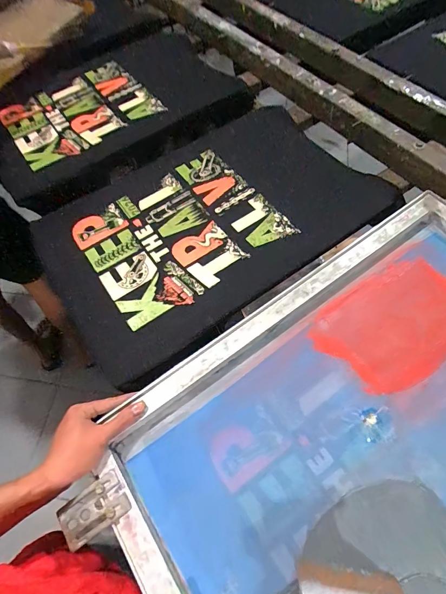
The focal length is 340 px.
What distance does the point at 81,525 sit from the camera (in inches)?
16.11

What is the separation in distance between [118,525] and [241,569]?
0.154 metres

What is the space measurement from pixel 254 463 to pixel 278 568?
0.367 feet

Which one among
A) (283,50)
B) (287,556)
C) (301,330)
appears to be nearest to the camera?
(287,556)

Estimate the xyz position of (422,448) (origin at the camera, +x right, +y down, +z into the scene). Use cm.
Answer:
(25.9, 19.7, 44.3)

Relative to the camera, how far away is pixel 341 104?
0.726 m

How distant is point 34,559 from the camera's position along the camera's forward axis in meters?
0.418

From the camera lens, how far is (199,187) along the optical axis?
693mm

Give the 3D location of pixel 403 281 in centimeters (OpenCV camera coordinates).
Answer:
(29.9, -2.6, 56.4)

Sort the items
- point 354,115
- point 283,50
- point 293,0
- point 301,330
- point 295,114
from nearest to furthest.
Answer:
point 301,330 < point 354,115 < point 295,114 < point 283,50 < point 293,0

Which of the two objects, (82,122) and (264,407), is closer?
(264,407)

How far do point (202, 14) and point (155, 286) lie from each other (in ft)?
2.881

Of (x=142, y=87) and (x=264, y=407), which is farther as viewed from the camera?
(x=142, y=87)

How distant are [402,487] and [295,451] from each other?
0.133 m

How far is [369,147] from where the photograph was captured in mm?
715

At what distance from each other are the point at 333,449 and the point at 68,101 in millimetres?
1025

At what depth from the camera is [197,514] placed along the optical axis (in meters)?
0.429

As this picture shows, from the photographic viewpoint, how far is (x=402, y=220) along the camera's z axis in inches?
23.43

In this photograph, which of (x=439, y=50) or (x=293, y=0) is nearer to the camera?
(x=439, y=50)

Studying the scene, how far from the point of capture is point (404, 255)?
0.589 meters

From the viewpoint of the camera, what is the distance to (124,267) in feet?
2.042

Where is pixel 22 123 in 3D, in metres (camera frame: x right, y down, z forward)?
(-0.492, -0.427, 0.835)

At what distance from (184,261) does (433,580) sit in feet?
1.775
